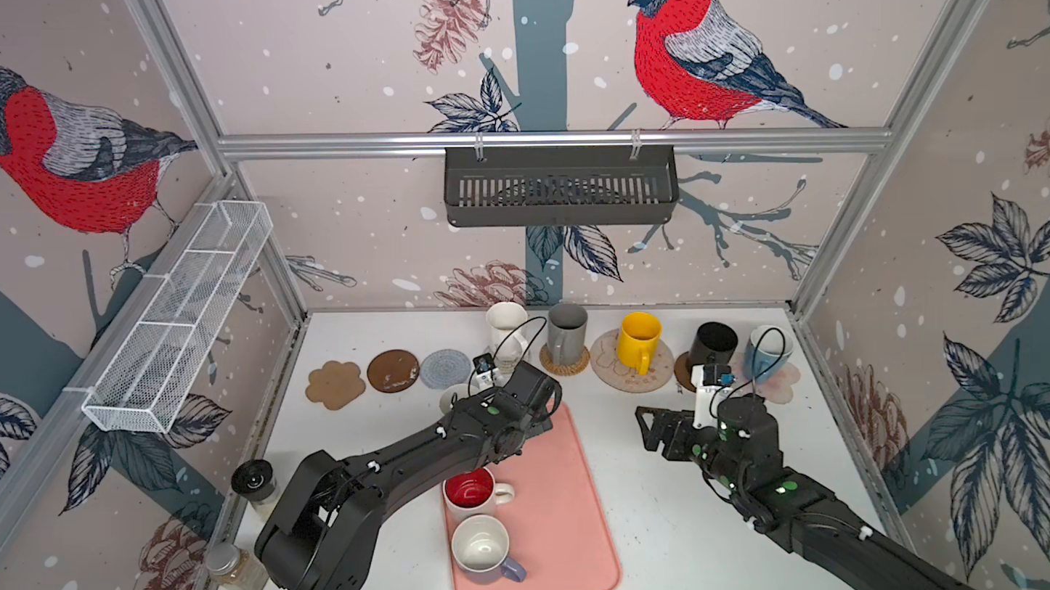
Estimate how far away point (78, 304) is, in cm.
69.7
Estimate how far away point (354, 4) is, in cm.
81.5
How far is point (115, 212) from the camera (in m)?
0.744
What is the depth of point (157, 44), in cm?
80.4
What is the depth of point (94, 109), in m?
0.709
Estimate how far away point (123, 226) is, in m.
0.763
